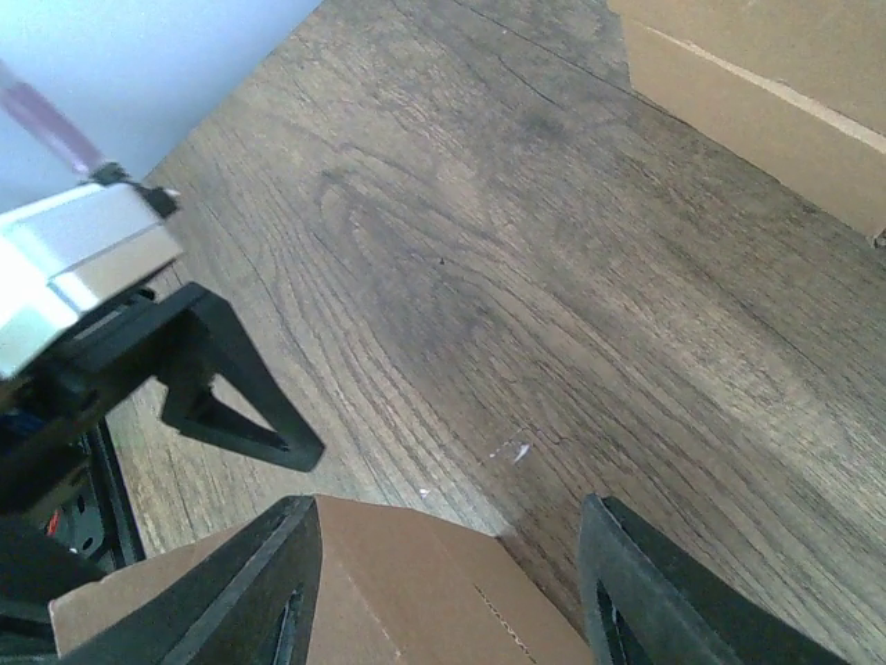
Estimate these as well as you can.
Does the extended centerline of the gripper come within 3cm of the box at (429, 561)? (Y/N)
N
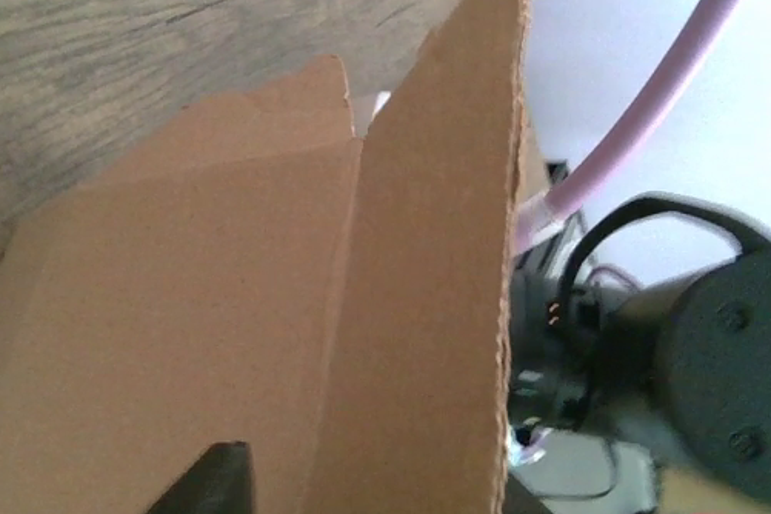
Does the extended centerline of the gripper come within 4cm of the paper box at (279, 282)? (Y/N)
Y
